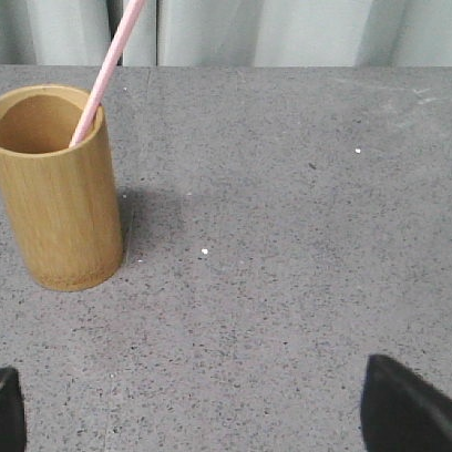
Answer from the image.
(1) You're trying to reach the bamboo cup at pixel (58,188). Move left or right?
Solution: left
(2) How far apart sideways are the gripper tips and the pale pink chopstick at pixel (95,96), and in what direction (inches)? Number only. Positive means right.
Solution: -2.5
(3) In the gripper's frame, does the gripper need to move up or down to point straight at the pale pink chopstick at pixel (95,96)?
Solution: up
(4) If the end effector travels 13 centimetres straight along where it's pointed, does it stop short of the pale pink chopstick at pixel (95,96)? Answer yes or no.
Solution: Yes.
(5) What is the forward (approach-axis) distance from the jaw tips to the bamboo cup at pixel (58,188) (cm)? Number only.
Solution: 22.7
